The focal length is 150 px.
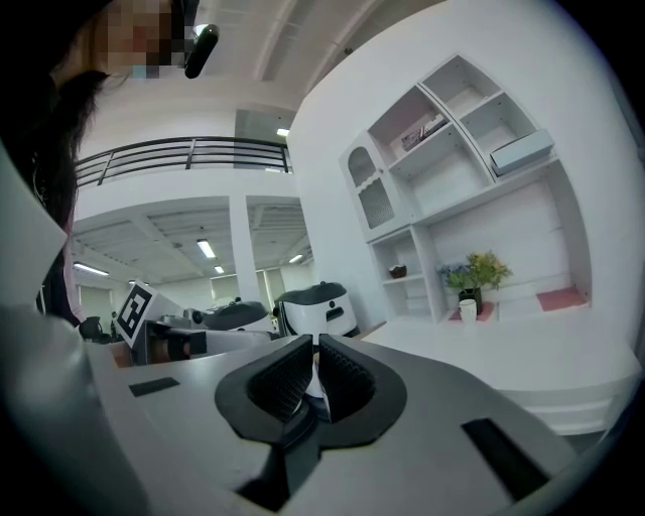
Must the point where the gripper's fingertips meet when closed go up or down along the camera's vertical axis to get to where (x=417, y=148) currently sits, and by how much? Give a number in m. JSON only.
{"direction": "up", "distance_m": 0.566}

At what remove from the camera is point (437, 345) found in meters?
0.445

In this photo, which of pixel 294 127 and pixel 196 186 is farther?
pixel 294 127

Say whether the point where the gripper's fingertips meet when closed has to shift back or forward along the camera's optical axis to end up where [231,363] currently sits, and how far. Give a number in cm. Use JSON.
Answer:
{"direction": "back", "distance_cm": 4.4}

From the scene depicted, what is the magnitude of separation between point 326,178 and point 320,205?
1.020ft

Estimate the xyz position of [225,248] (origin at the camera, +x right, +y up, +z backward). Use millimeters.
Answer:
(-2590, 262, -3694)

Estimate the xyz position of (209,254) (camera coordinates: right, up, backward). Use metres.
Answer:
(-2.768, 0.091, -3.253)

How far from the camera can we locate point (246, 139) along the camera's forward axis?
218.8 centimetres

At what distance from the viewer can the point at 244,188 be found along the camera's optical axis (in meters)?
1.791

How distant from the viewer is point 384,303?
85.3 centimetres

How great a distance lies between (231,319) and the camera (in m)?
0.782

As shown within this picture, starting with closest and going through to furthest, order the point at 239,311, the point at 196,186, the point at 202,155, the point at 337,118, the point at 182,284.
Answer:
the point at 239,311
the point at 337,118
the point at 196,186
the point at 202,155
the point at 182,284

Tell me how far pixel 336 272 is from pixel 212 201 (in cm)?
179.9

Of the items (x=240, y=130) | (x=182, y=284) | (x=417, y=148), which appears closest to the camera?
(x=417, y=148)

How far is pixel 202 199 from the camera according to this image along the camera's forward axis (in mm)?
1535

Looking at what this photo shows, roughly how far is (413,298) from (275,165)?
2.717 m

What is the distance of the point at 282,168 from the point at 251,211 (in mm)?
929

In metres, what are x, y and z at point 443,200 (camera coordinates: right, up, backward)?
(0.677, 0.322, -0.680)

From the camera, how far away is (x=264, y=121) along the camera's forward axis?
284.7cm

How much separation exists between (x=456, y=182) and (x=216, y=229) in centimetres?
361.9

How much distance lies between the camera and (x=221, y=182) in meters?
1.646

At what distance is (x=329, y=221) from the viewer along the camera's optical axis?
166.5 centimetres

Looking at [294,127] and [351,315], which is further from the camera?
[294,127]

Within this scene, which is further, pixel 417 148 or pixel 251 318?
pixel 251 318

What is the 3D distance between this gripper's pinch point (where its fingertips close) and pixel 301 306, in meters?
1.024

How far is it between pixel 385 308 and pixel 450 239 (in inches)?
21.43

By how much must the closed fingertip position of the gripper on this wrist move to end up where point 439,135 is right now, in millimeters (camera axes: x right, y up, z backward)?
(528, 595, -352)
